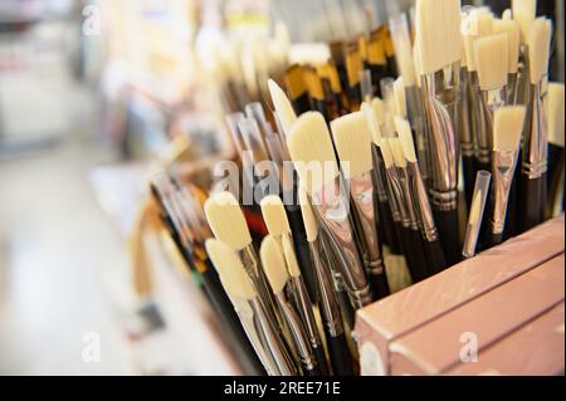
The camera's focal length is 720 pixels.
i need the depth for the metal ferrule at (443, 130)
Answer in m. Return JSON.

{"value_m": 0.375}

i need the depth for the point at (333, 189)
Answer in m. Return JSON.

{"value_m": 0.353}

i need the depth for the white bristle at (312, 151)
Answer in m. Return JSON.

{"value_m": 0.341}

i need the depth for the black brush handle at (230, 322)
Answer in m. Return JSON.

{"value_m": 0.434}

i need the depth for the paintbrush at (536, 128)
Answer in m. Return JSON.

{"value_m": 0.378}

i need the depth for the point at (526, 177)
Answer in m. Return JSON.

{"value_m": 0.392}

